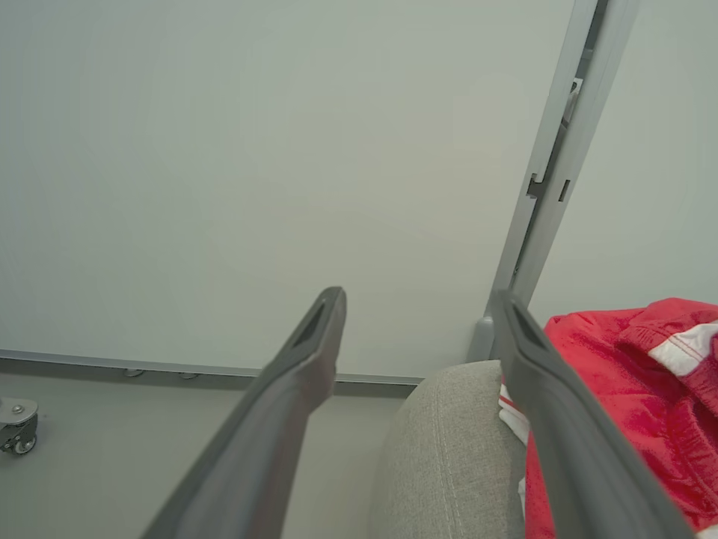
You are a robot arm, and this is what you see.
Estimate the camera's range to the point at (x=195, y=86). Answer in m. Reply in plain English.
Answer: Approximately 0.492 m.
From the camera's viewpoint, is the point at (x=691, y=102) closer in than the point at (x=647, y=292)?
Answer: yes
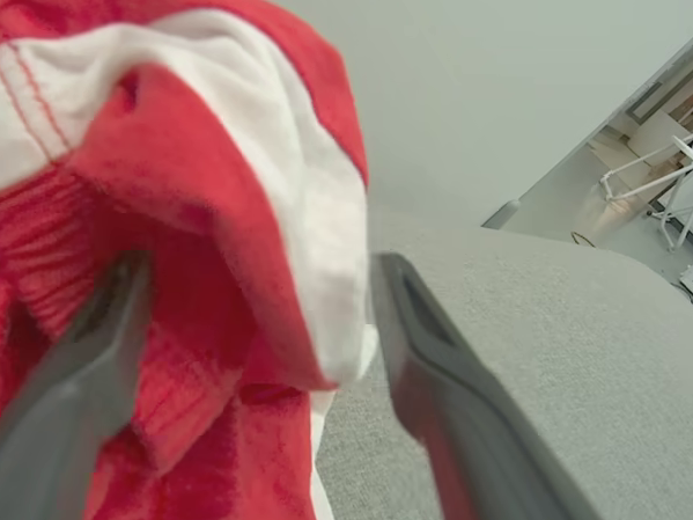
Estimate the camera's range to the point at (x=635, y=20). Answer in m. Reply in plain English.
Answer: Approximately 0.888 m.
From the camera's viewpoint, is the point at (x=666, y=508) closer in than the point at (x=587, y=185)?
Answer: yes
